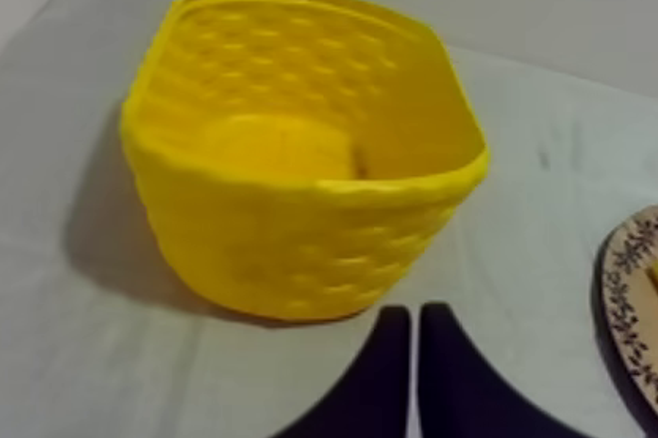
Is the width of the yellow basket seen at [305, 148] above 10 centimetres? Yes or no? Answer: Yes.
